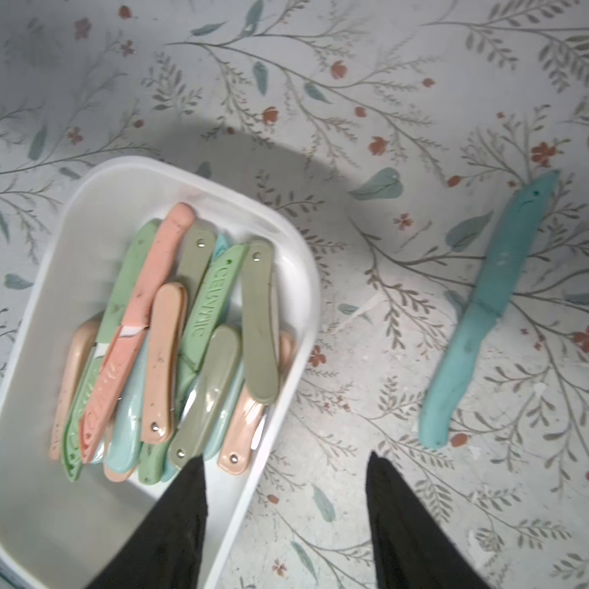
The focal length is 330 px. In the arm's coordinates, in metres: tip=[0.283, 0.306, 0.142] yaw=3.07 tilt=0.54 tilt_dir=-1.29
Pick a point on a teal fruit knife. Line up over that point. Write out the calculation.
Teal fruit knife: pixel (523, 215)
Spot straight below the gripper: (333, 377)
Gap right in the image ≈ 0.113 m
Gap up in the image ≈ 0.097 m
Image right, in the arm's axes = (cos(yaw), sin(yaw)) = (cos(3.07), sin(3.07)) = (-0.997, 0.072)
Image up, in the arm's axes = (-sin(yaw), cos(yaw)) = (-0.072, -0.997)
Move = gap right × image right + gap up × image up = 0.113 × (-0.997, 0.072) + 0.097 × (-0.072, -0.997) = (-0.120, -0.089) m
Target = tip + move = (0.283, 0.306) + (-0.120, -0.089) = (0.163, 0.217) m
Length of the move = √((-0.120)² + (-0.089)²) = 0.149 m
Lined up to begin with (within 0.02 m)? 0.149 ≥ 0.02, so no
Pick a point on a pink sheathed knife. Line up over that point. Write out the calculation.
Pink sheathed knife: pixel (153, 277)
Spot straight below the gripper: (333, 377)
Gap right in the image ≈ -0.123 m
Gap up in the image ≈ 0.062 m
Image right, in the arm's axes = (cos(yaw), sin(yaw)) = (cos(3.07), sin(3.07)) = (-0.997, 0.072)
Image up, in the arm's axes = (-sin(yaw), cos(yaw)) = (-0.072, -0.997)
Move = gap right × image right + gap up × image up = -0.123 × (-0.997, 0.072) + 0.062 × (-0.072, -0.997) = (0.118, -0.071) m
Target = tip + move = (0.283, 0.306) + (0.118, -0.071) = (0.401, 0.235) m
Length of the move = √(0.118² + (-0.071)²) = 0.138 m
Lined up to begin with (within 0.02 m)? 0.138 ≥ 0.02, so no
